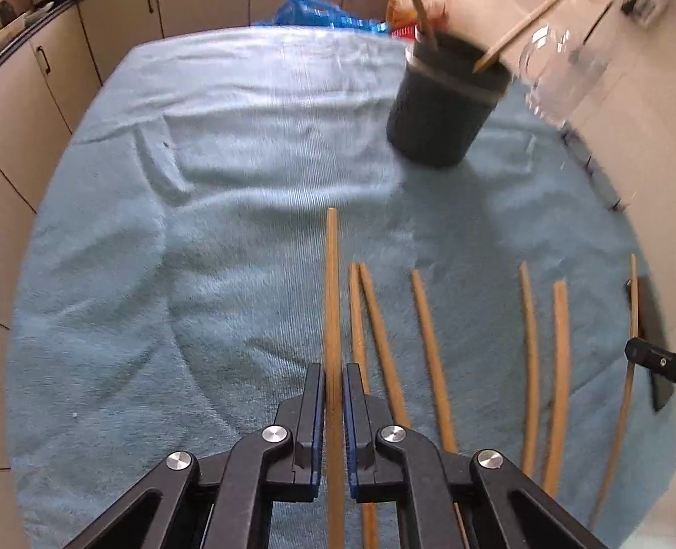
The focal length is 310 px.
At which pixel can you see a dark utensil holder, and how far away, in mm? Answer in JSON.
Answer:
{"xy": [443, 107], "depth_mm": 191}

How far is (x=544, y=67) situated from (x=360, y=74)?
316 mm

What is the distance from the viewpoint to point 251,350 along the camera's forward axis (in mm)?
160

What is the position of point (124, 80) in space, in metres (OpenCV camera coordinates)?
(-0.250, -0.235, 0.249)

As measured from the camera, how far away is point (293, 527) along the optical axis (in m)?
0.122

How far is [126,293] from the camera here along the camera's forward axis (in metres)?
0.158

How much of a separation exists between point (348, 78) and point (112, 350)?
32.7 cm

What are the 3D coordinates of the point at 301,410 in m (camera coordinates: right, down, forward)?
(-0.011, 0.041, 0.088)

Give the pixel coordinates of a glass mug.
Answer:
(564, 77)

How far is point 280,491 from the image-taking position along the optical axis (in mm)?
59

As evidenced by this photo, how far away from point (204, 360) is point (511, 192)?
0.286 metres

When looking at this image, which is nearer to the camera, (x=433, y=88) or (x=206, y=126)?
(x=433, y=88)

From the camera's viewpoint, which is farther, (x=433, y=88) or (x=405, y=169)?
(x=405, y=169)

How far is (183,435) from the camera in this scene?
133 mm

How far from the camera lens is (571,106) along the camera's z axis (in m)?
0.330

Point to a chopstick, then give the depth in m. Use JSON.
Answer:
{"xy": [332, 284], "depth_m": 0.184}

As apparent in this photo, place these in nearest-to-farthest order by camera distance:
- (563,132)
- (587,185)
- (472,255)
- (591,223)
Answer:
(472,255) < (591,223) < (587,185) < (563,132)

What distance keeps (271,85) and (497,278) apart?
0.268 metres

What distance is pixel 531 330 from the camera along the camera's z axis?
0.192 metres

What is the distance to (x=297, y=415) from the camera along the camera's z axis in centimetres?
8.5
